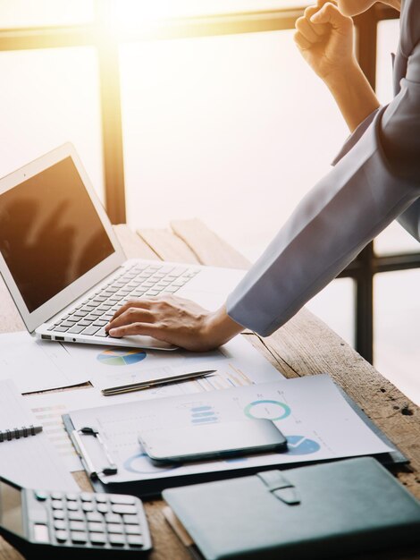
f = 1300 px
| physical length of the paper document near (274, 402) (feet) | 1.0 |
| the clipboard near (156, 487)–the laptop keyboard near (121, 294) distance (feet) | 1.8 |
| approx. length of the pen near (155, 383) (feet) | 0.4 |
| the black clip on clipboard near (92, 452) distance from the pen near (155, 383) (feet) | 0.6 |
